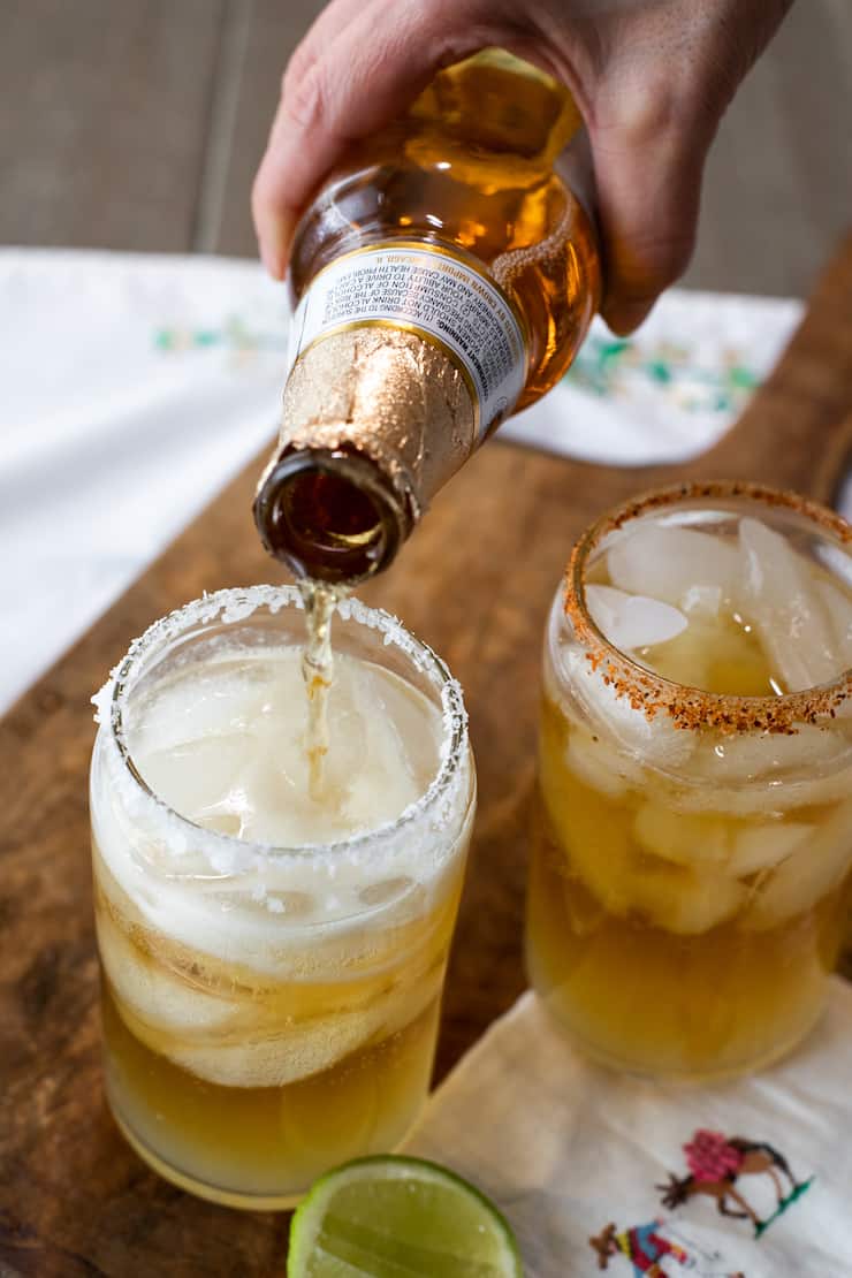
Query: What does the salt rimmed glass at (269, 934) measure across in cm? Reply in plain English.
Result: Probably around 6.6 centimeters.
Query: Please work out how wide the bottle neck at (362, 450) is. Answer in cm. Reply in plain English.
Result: Probably around 3.0 centimeters.
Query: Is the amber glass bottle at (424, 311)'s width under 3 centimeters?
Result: no
